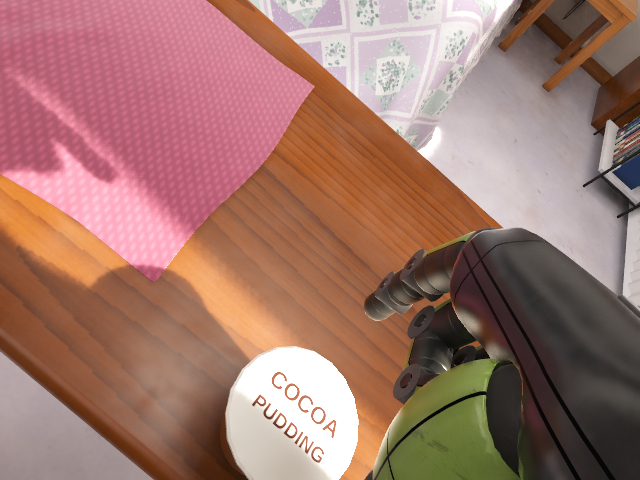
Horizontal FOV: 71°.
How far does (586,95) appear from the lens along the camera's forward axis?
292.2 cm

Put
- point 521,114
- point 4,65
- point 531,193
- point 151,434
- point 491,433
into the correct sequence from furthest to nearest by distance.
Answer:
point 521,114 → point 531,193 → point 4,65 → point 151,434 → point 491,433

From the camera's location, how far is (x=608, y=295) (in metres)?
0.097

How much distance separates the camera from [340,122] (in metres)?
0.437

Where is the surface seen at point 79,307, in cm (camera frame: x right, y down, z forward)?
(-13.5, 3.8, 25.2)

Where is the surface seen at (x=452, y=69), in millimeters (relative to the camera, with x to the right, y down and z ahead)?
(370, -476, 1249)

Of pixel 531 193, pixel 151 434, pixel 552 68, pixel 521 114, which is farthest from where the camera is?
pixel 552 68

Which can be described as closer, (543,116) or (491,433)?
(491,433)

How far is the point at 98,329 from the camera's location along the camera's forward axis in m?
0.251

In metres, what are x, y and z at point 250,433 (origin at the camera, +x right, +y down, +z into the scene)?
(-0.032, 0.090, 0.209)

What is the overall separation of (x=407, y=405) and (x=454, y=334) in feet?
0.218

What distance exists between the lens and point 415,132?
1.436 meters

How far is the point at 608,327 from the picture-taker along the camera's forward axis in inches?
3.30

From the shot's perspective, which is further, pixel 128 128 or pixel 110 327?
pixel 128 128

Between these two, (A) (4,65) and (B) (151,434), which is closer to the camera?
(B) (151,434)

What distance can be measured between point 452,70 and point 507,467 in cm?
131.9

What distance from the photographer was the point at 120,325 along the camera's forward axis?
25.7cm

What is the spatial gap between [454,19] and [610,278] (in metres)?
1.436

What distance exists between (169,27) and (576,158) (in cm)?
251.9

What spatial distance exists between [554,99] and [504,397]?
3.018 metres

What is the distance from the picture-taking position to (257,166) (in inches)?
14.18

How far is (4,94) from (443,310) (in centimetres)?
30.6

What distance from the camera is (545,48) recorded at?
299.5 cm
